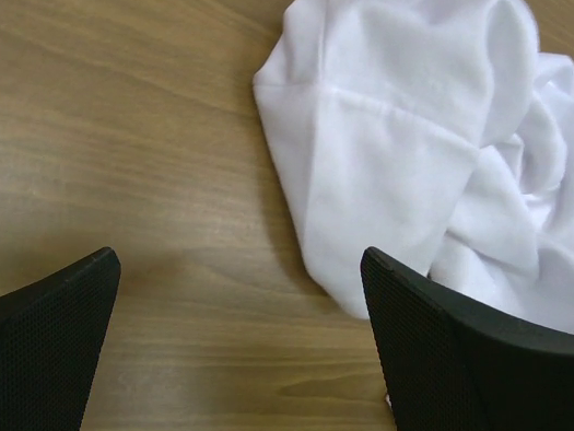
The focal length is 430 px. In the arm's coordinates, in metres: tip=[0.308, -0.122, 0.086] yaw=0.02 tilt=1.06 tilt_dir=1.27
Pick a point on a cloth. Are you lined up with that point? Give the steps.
Cloth: at (433, 140)
Where the gripper would land if it went straight down: (172, 256)
Error right in the picture ≈ 0.118 m
Error up in the picture ≈ 0.059 m
Picture right, in the arm's axes = (cos(yaw), sin(yaw)) = (cos(0.02), sin(0.02)) = (1.000, 0.020)
Picture up, in the arm's axes = (-sin(yaw), cos(yaw)) = (-0.020, 1.000)
Move = error right × picture right + error up × picture up = 0.118 × (1.000, 0.020) + 0.059 × (-0.020, 1.000) = (0.117, 0.061) m
Target = tip + move = (0.308, -0.122) + (0.117, 0.061) = (0.425, -0.061) m
Distance to move = √(0.117² + 0.061²) = 0.132 m
Lined up (within 0.02 m)? 0.132 ≥ 0.02, so no
